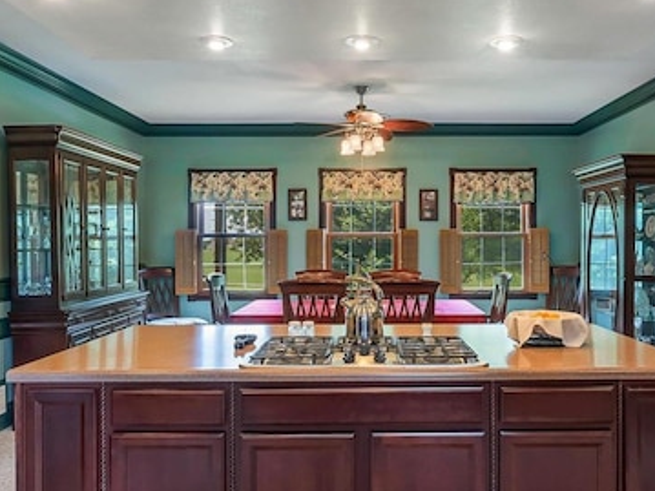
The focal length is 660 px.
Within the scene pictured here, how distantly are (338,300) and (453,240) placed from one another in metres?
3.20

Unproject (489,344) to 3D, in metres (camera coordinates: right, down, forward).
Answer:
(0.68, 0.41, 2.73)

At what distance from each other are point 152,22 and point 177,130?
418cm

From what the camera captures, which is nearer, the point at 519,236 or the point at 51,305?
the point at 51,305

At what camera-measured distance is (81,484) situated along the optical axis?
230 centimetres

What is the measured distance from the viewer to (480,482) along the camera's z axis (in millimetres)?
2217

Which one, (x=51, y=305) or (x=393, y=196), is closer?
(x=51, y=305)

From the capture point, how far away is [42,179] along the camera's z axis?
4.85 m

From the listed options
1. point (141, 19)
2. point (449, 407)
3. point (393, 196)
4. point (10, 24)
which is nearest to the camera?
point (449, 407)

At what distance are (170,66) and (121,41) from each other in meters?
1.29

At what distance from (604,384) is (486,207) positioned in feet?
18.2

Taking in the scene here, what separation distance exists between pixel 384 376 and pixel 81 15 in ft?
8.02

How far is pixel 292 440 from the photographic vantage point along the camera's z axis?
89.0 inches

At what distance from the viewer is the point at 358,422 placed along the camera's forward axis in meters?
2.25

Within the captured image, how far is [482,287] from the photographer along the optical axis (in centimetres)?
758

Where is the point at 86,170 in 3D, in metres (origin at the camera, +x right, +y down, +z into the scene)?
(-1.83, -0.57, 5.22)

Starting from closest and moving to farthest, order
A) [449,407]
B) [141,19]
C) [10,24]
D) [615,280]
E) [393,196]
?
[449,407] < [141,19] < [10,24] < [615,280] < [393,196]

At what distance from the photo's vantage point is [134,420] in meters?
2.29

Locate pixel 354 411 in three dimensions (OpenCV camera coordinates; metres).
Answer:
(0.10, 0.57, 2.26)

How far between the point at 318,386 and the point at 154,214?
5.92 meters

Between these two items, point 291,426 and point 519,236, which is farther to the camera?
point 519,236

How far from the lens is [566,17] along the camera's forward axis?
3362mm

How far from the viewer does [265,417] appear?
2266 mm
